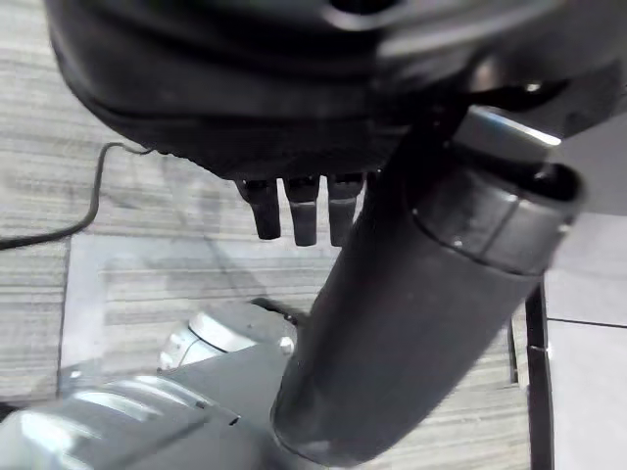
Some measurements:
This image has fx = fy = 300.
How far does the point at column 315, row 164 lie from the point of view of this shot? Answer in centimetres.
Close to 7.6 cm.
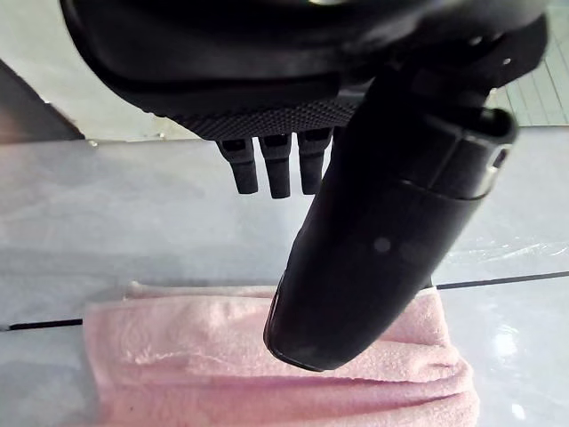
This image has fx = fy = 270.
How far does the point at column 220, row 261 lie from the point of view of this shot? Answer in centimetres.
Close to 32.7 cm.
